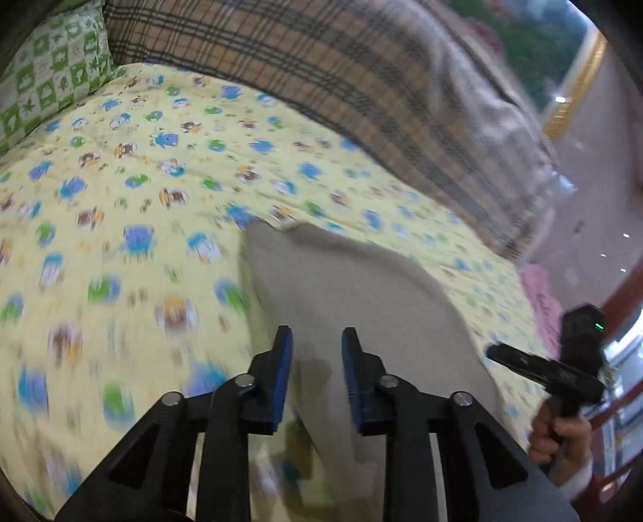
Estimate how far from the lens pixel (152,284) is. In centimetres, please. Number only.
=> 15.9
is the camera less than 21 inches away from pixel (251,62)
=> Yep.
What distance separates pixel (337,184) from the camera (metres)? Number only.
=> 0.359
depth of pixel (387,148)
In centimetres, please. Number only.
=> 45.1
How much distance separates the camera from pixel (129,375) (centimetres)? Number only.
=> 11.2
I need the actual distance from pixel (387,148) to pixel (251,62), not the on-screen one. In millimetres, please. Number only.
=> 315
